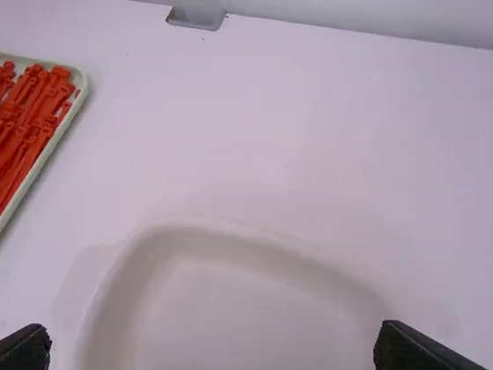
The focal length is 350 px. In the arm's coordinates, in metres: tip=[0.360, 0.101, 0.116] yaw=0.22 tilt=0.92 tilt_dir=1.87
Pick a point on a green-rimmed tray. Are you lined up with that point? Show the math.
Green-rimmed tray: at (81, 86)
Going straight down, the gripper lands at: (239, 368)
Offset right in the image ≈ -0.150 m
Offset up in the image ≈ 0.262 m
Image right, in the arm's axes = (cos(yaw), sin(yaw)) = (cos(0.22), sin(0.22)) = (0.976, 0.218)
Image up, in the arm's axes = (-sin(yaw), cos(yaw)) = (-0.218, 0.976)
Move = offset right · image right + offset up · image up = -0.150 · (0.976, 0.218) + 0.262 · (-0.218, 0.976) = (-0.204, 0.223) m
Target = tip + move = (0.360, 0.101) + (-0.204, 0.223) = (0.156, 0.324) m
Distance to move = √((-0.204)² + 0.223²) = 0.302 m
Lined up (within 0.02 m)? 0.302 ≥ 0.02, so no
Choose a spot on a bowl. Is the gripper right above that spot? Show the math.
Bowl: at (238, 326)
Going straight down, the gripper lands at: (239, 368)
Offset right in the image ≈ 0.000 m
Offset up in the image ≈ 0.027 m
Image right, in the arm's axes = (cos(yaw), sin(yaw)) = (cos(0.22), sin(0.22)) = (0.976, 0.218)
Image up, in the arm's axes = (-sin(yaw), cos(yaw)) = (-0.218, 0.976)
Move = offset right · image right + offset up · image up = 0.000 · (0.976, 0.218) + 0.027 · (-0.218, 0.976) = (-0.006, 0.026) m
Target = tip + move = (0.360, 0.101) + (-0.006, 0.026) = (0.354, 0.127) m
Distance to move = √((-0.006)² + 0.026²) = 0.027 m
Lined up (within 0.02 m)? 0.027 ≥ 0.02, so no
